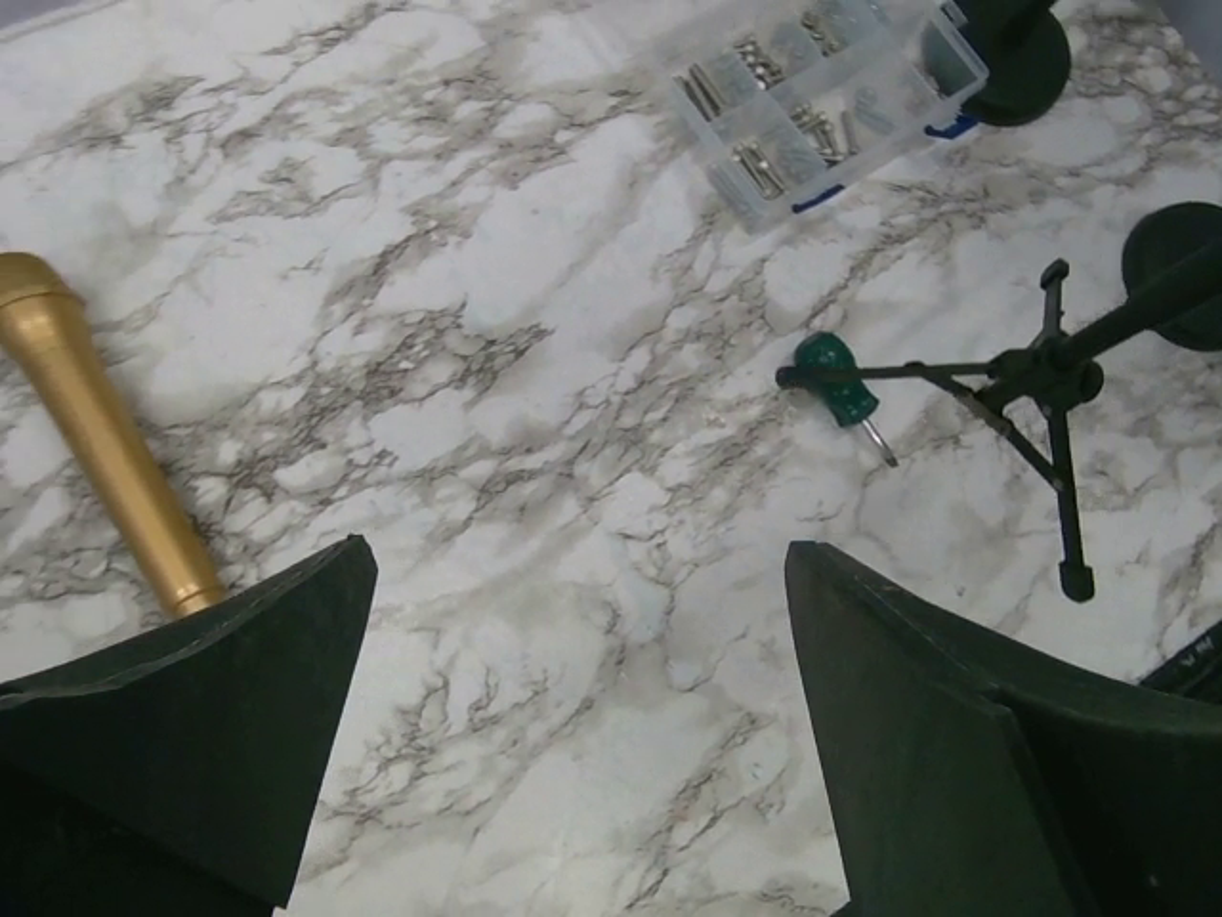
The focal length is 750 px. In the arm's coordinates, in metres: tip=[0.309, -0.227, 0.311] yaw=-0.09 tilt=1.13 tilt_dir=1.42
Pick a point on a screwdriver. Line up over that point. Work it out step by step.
Screwdriver: at (839, 379)
Going straight down, the gripper lands at: (543, 624)
Offset right in the picture ≈ 0.173 m
Offset up in the picture ≈ 0.144 m
Picture right, in the arm's axes = (cos(yaw), sin(yaw)) = (cos(-0.09), sin(-0.09)) = (0.996, -0.090)
Picture up, in the arm's axes = (-sin(yaw), cos(yaw)) = (0.090, 0.996)
Move = offset right × picture right + offset up × picture up = 0.173 × (0.996, -0.090) + 0.144 × (0.090, 0.996) = (0.185, 0.128) m
Target = tip + move = (0.309, -0.227) + (0.185, 0.128) = (0.494, -0.099) m
Length of the move = √(0.185² + 0.128²) = 0.225 m
Lined up to begin with (within 0.02 m)? 0.225 ≥ 0.02, so no
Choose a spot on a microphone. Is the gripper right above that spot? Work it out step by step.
Microphone: at (107, 430)
Going straight down, the gripper lands at: (543, 624)
Offset right in the picture ≈ -0.234 m
Offset up in the picture ≈ 0.096 m
Picture right, in the arm's axes = (cos(yaw), sin(yaw)) = (cos(-0.09), sin(-0.09)) = (0.996, -0.090)
Picture up, in the arm's axes = (-sin(yaw), cos(yaw)) = (0.090, 0.996)
Move = offset right × picture right + offset up × picture up = -0.234 × (0.996, -0.090) + 0.096 × (0.090, 0.996) = (-0.224, 0.117) m
Target = tip + move = (0.309, -0.227) + (-0.224, 0.117) = (0.085, -0.110) m
Length of the move = √((-0.224)² + 0.117²) = 0.253 m
Lined up (within 0.02 m)? 0.253 ≥ 0.02, so no
